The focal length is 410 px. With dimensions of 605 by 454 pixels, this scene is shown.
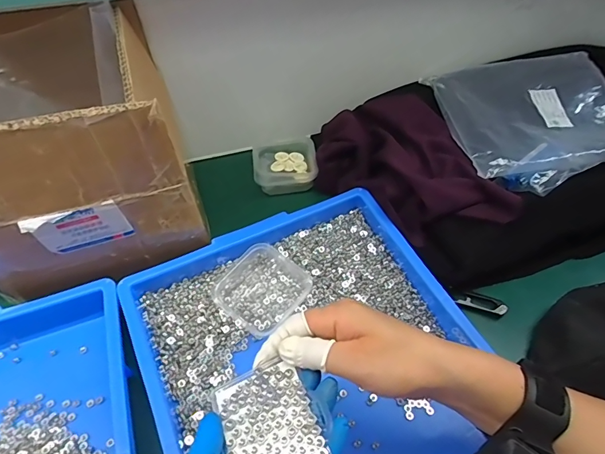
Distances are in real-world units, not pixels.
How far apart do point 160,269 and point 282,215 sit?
5.59 inches

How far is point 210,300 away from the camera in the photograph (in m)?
0.447

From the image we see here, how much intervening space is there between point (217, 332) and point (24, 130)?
23.9 centimetres

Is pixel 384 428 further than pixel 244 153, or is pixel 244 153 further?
pixel 244 153

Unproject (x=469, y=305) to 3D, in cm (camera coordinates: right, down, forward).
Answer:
(18.3, 8.6, 44.0)

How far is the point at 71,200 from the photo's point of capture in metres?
0.366

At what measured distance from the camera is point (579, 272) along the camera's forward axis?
47.2 centimetres

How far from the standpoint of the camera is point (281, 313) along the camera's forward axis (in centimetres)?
43.9

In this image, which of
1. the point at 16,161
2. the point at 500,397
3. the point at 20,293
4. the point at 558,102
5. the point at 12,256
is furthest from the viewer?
the point at 558,102

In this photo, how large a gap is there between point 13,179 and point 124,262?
136 mm

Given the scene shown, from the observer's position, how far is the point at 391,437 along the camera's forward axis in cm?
36.3

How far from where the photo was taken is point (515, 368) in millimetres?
278

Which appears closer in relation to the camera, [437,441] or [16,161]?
[16,161]

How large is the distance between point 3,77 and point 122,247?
0.651 feet

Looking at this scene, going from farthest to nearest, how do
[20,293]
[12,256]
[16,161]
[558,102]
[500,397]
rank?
[558,102] → [20,293] → [12,256] → [16,161] → [500,397]

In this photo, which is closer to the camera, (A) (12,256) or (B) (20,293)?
(A) (12,256)

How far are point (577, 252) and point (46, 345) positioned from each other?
0.590 meters

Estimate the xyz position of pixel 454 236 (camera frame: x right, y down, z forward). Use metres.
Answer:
(0.171, 0.011, 0.452)

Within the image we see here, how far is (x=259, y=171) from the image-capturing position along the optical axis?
0.532m

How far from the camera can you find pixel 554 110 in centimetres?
53.0

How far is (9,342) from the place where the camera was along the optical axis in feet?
1.430

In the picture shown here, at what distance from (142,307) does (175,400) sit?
0.101m

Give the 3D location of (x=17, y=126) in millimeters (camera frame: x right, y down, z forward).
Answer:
(-199, -70, 306)
